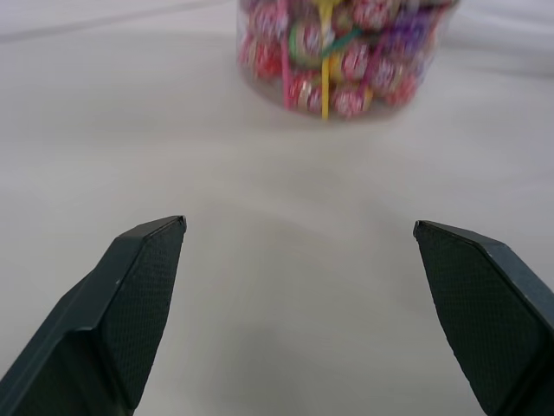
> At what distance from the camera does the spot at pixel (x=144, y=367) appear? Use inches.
2.8 in
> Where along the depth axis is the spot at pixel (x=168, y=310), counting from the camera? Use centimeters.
8.7 cm
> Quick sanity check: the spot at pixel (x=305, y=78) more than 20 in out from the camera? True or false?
False
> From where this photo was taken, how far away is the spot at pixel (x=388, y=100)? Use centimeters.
21.4 cm
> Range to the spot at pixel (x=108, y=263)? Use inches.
2.6 in
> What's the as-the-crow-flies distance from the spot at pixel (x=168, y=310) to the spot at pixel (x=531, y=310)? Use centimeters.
7.8 cm
